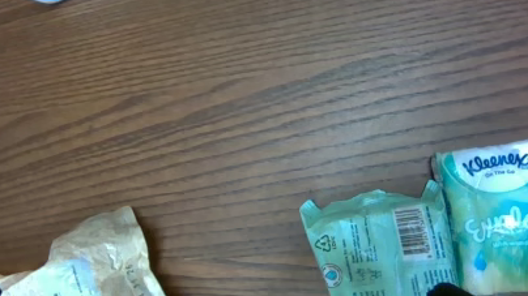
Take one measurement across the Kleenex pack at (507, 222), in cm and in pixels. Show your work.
Actual size ≈ 7.1 cm
Endpoints: (490, 147), (523, 291)
Size in the image = √((523 − 490)² + (291 − 147)²) = 148 px
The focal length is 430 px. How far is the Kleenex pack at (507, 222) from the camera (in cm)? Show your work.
Distance = focal length × actual size / size in the image = 430 × 7.1 / 148 = 20.6 cm
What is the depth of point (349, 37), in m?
0.266
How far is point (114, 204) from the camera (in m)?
0.312
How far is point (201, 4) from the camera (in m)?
0.301
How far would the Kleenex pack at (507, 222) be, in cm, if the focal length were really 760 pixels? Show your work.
Distance = focal length × actual size / size in the image = 760 × 7.1 / 148 = 36.5 cm
